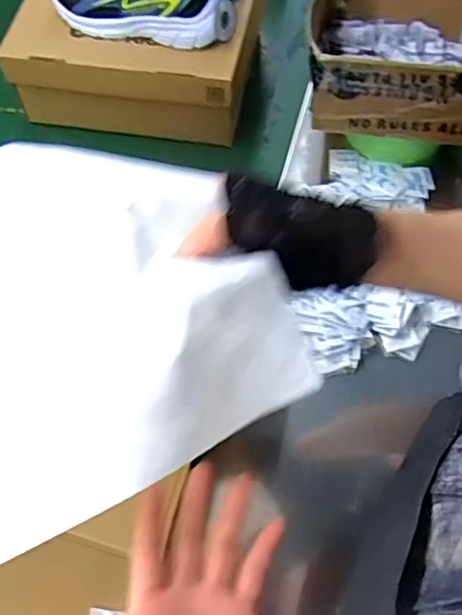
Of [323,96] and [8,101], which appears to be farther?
[8,101]

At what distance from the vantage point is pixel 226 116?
29.66 inches

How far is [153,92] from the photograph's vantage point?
732 millimetres

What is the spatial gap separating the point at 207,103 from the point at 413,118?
251 mm

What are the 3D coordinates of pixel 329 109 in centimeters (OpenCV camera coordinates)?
(11.2, -22.7, 67.5)

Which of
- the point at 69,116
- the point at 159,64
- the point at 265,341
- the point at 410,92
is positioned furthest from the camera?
the point at 69,116

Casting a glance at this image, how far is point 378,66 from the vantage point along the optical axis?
0.620 meters

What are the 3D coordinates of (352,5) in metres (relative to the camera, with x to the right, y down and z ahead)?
(0.148, -0.372, 0.731)

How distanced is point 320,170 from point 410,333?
1.070 feet

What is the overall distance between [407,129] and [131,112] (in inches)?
13.96

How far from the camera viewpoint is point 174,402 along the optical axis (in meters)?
0.297

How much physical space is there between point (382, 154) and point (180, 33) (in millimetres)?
291

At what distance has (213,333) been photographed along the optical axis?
0.307m

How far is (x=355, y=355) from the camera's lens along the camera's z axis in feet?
1.979

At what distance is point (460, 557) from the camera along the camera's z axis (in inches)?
9.98

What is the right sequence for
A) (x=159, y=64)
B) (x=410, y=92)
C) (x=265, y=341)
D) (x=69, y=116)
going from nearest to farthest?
(x=265, y=341), (x=410, y=92), (x=159, y=64), (x=69, y=116)

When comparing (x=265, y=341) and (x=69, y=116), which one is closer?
(x=265, y=341)

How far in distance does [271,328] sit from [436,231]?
134 mm

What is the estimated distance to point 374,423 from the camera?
77.1 centimetres

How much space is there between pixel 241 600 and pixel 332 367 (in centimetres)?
32.0

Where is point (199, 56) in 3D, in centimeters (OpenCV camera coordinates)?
(-4.0, -30.8, 71.8)

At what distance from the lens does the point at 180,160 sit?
32.71 inches

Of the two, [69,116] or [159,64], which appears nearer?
[159,64]
